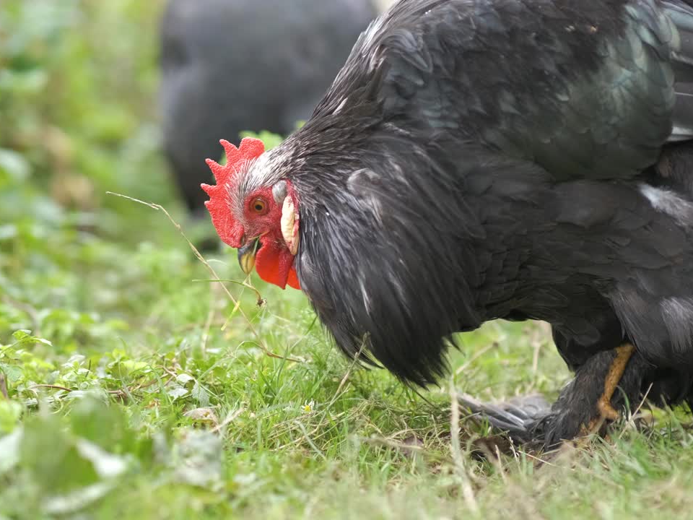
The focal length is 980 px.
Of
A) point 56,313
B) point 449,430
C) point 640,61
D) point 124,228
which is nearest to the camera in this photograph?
point 640,61

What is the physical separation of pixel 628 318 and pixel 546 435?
0.77 metres

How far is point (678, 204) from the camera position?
11.1ft

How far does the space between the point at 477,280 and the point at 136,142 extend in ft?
25.8

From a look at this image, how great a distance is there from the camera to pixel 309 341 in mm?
4227

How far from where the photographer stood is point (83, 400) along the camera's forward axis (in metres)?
3.14

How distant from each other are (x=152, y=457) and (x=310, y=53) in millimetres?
5333

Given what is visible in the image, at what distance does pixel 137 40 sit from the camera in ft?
41.0

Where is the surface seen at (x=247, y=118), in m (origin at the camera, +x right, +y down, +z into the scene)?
(-0.77, -1.10, 7.68)

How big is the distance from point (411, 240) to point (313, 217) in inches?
16.1

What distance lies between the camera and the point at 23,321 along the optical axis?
16.7 ft

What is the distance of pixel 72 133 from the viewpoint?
10007 mm

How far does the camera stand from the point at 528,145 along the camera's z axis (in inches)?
133

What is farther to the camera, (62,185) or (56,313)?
(62,185)

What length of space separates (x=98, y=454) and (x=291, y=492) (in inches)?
25.7

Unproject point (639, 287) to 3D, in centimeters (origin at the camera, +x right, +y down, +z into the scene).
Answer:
(103, 10, 343)

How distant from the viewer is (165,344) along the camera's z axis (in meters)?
4.60

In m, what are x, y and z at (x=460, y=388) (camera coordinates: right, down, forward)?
(0.53, 0.60, 4.60)

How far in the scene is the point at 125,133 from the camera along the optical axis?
35.8 ft

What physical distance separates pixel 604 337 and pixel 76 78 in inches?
304

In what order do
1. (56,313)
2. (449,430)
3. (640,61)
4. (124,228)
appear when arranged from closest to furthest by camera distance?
(640,61)
(449,430)
(56,313)
(124,228)

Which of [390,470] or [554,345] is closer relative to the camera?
[390,470]

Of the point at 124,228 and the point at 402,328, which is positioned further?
the point at 124,228
